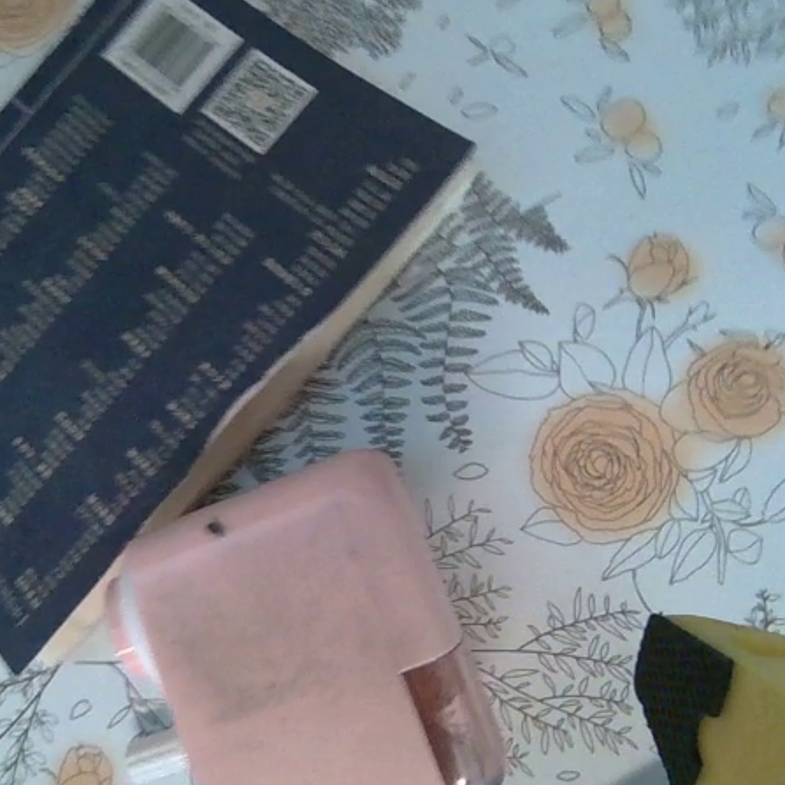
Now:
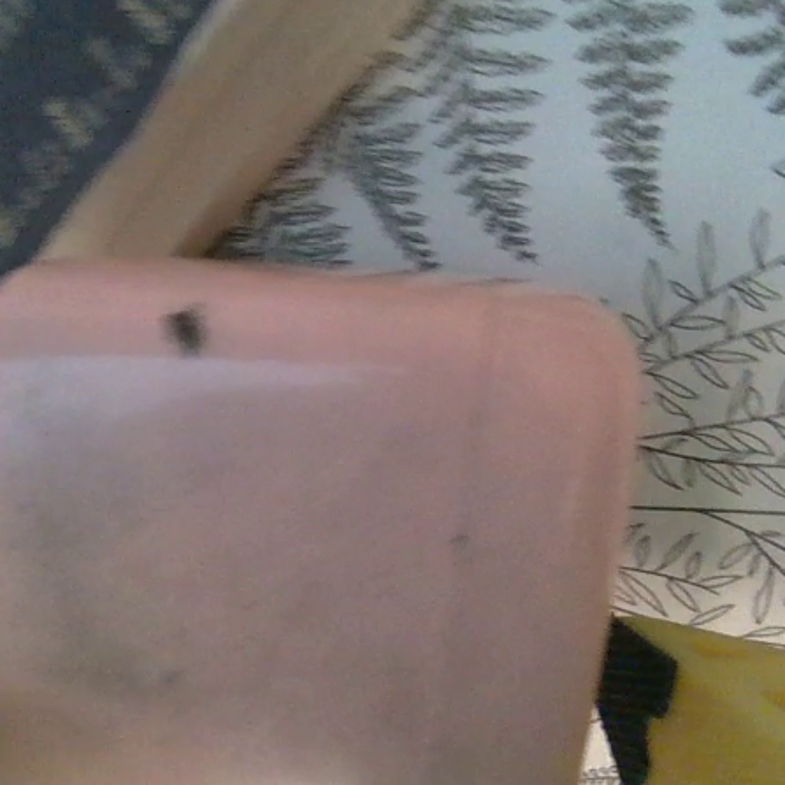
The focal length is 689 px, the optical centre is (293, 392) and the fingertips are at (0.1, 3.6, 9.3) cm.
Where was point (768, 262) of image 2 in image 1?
[456, 518]
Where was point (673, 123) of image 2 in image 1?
[406, 450]
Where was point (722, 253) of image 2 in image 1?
[435, 514]
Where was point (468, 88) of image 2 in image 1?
[309, 429]
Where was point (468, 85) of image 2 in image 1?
[309, 427]
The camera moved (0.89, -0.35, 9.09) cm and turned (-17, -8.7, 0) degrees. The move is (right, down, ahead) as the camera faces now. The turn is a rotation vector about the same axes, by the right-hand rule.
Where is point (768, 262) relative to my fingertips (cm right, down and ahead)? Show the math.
In image 1: (456, 518)
Lens distortion: small
Without the rotation = (456, 518) rotated by (17, 8.7, 0) degrees = (570, 313)
Disparity in x = 570 − 768 = -198 px
Pixels from centre = 570 − 293 = 277 px
Depth = (focal length × move right − pixels from centre × move ahead) ÷ disparity = (689 × 0.89 − 277 × 9.09) ÷ (-198) = (613.21 − 2517.93) ÷ (-198) = -1904.72 ÷ (-198) = 9.6 cm
Right of the camera ≈ 6.8 cm
Down from the camera ≈ -1.9 cm
Offset = (right, down, depth) − fingertips = (6.8, -1.9, 9.6) − (0.1, 3.6, 9.3) = (6.7, -5.5, 0.3) cm
Between the fingers? no
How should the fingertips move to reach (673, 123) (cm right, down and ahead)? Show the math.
In image 1: (406, 450)
Lens distortion: small
Without the rotation = (406, 450) rotated by (17, 8.7, 0) degrees = (521, 241)
Disparity in x = 521 − 673 = -152 px
Pixels from centre = 521 − 293 = 228 px
Depth = (focal length × move right − pixels from centre × move ahead) ÷ disparity = (689 × 0.89 − 228 × 9.09) ÷ (-152) = (613.21 − 2072.52) ÷ (-152) = -1459.31 ÷ (-152) = 9.6 cm
Right of the camera = (x − centre x) × depth ÷ focal length = (673 − 293) × 9.6 ÷ 689 = 5.3 cm
Down from the camera = (y − centre y) × depth ÷ focal length = (123 − 392) × 9.6 ÷ 689 = -3.7 cm
Offset = (right, down, depth) − fingertips = (5.3, -3.7, 9.6) − (0.1, 3.6, 9.3) = (5.2, -7.3, 0.3) cm
Between the fingers? no
